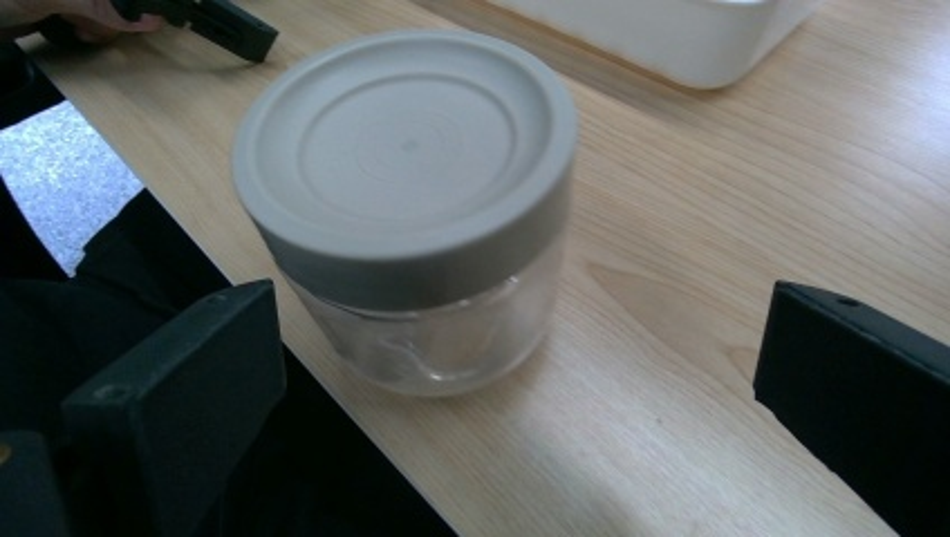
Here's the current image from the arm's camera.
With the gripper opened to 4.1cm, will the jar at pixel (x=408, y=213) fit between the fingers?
No.
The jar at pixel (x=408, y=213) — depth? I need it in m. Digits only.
0.104
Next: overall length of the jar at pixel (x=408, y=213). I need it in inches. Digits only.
3.9
